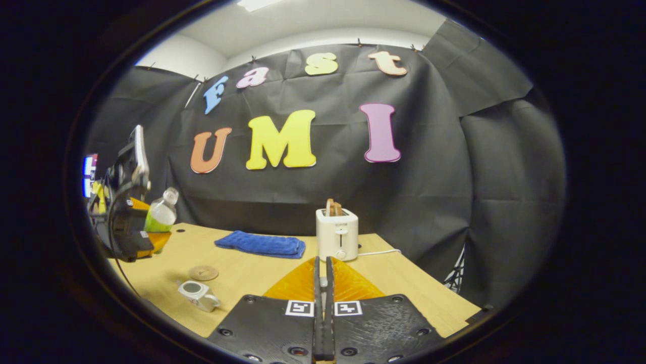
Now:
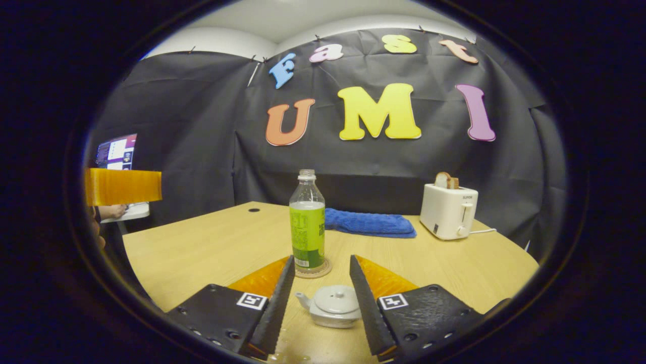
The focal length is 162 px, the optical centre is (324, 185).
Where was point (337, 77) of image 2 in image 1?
[252, 105]
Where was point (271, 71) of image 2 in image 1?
[205, 94]
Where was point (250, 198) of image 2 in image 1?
[181, 220]
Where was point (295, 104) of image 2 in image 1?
[216, 132]
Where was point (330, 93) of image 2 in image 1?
[244, 122]
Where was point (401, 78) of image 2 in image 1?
[308, 104]
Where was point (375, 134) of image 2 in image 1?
[275, 164]
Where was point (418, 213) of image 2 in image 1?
[315, 235]
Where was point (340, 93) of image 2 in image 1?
[250, 123]
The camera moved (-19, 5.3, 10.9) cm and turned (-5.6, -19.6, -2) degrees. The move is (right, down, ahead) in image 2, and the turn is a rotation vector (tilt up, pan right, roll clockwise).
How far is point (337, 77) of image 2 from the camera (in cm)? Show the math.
Same point in image 1: (252, 105)
Lens distortion: too large to triangulate
Estimated depth ≈ 69.2 cm
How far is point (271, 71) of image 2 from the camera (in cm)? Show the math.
Same point in image 1: (205, 94)
Lens distortion: too large to triangulate
Estimated depth ≈ 90.7 cm
